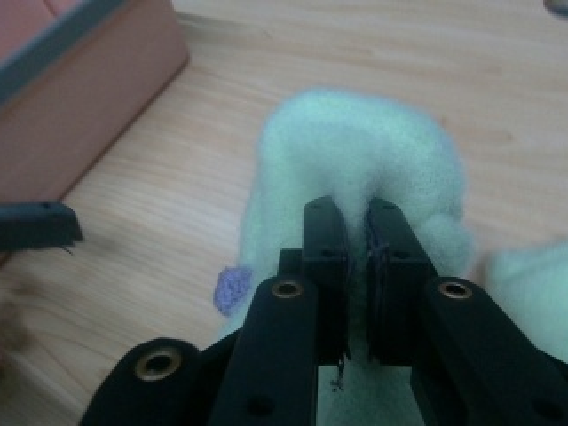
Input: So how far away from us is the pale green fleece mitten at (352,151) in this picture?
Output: Around 9.6 cm.
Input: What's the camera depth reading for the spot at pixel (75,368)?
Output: Around 20.5 cm.
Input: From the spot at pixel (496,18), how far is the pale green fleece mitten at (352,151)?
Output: Around 30.1 cm.
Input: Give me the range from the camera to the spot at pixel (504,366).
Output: Around 5.0 cm.
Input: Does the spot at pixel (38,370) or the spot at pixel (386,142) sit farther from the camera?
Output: The spot at pixel (38,370).
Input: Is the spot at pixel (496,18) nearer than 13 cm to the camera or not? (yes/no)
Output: No.
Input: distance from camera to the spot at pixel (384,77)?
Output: Around 28.8 cm.
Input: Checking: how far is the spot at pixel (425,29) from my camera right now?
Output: Around 31.3 cm.
